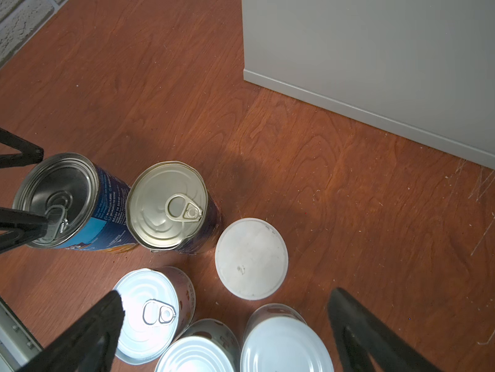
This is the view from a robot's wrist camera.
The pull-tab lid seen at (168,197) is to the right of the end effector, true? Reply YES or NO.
NO
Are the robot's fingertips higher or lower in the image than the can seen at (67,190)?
lower
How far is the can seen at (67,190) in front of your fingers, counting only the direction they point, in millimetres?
111 mm
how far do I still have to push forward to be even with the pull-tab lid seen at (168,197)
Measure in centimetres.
9.6 cm
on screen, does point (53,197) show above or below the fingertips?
above
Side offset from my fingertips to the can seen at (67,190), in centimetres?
left by 14.5 cm
